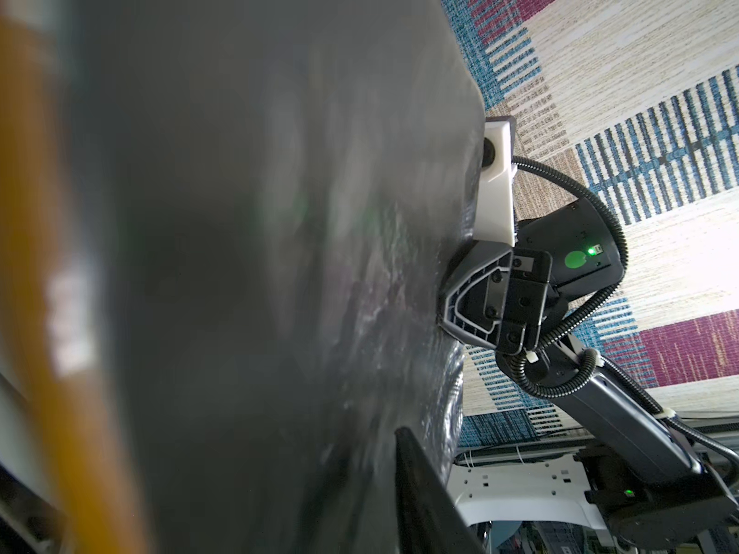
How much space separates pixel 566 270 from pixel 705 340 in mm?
572

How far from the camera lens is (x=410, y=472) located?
7.6cm

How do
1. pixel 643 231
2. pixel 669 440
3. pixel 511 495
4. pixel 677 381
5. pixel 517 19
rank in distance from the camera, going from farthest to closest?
pixel 677 381, pixel 643 231, pixel 517 19, pixel 511 495, pixel 669 440

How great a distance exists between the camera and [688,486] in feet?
1.146

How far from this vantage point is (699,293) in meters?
0.581

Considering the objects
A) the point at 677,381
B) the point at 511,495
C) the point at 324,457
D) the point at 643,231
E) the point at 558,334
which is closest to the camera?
the point at 324,457

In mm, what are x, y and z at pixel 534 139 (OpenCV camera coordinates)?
(285, -225, 554)

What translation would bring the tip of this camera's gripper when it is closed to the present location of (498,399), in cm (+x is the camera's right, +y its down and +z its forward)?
(31.9, 23.0, 69.3)

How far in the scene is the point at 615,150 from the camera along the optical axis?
1.737 ft

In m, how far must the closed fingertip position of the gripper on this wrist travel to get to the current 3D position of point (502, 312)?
0.157

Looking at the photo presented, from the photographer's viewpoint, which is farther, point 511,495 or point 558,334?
point 511,495

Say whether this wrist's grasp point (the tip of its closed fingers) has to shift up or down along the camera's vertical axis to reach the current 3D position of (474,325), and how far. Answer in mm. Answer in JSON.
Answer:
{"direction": "up", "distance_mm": 20}

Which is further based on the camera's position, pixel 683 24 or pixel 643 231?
pixel 643 231

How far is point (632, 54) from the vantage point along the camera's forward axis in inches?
18.90

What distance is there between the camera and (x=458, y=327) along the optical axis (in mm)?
181

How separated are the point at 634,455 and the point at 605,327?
362mm

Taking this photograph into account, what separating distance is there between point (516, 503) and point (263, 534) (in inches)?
19.56

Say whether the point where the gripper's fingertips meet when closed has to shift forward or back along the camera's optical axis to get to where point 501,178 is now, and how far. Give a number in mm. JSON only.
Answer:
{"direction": "forward", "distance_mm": 112}

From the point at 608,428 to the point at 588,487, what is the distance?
0.405ft

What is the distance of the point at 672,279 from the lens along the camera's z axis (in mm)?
583

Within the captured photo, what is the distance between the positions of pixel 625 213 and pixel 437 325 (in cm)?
57.6

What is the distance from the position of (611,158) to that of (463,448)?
2.411 feet

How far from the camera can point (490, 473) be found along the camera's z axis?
483 mm

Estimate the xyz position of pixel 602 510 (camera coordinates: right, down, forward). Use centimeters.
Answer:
(27.1, 25.5, 39.0)

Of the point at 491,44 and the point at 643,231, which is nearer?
the point at 491,44

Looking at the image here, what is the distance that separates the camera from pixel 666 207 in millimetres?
543

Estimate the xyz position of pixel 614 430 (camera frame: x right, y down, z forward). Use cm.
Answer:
(24.9, 14.6, 33.8)
